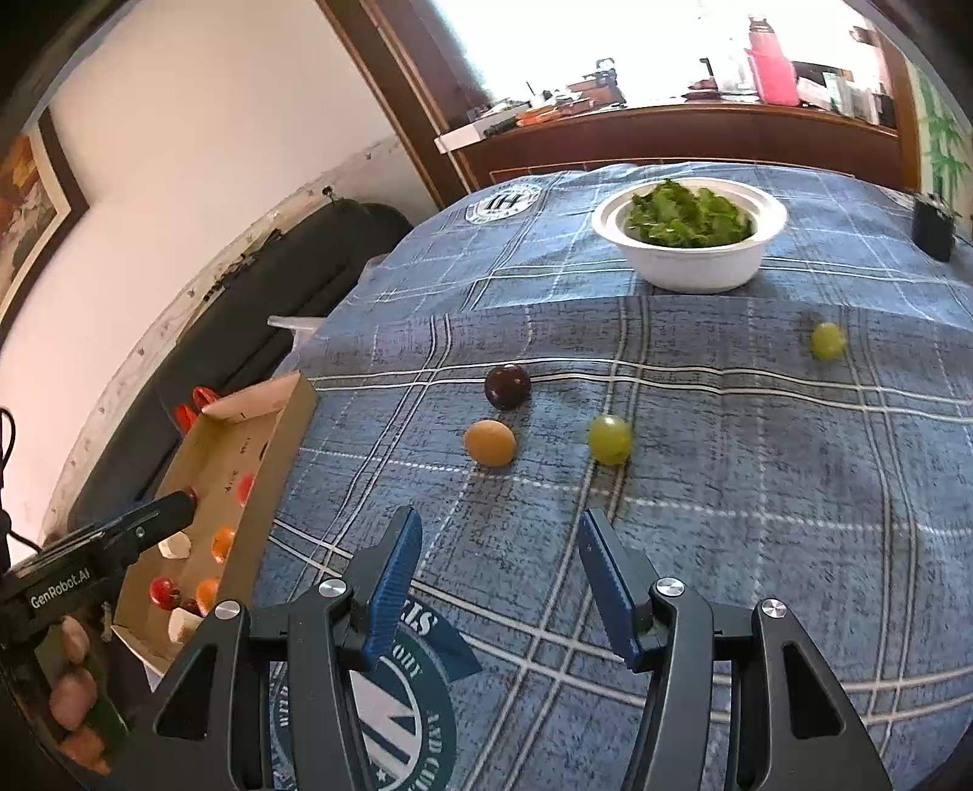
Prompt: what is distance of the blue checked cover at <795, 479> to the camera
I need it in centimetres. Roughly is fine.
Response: 13

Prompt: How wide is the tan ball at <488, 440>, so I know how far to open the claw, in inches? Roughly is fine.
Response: 1

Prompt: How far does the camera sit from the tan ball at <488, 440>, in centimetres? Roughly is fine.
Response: 20

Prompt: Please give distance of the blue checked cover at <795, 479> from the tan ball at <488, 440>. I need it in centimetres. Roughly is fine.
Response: 16

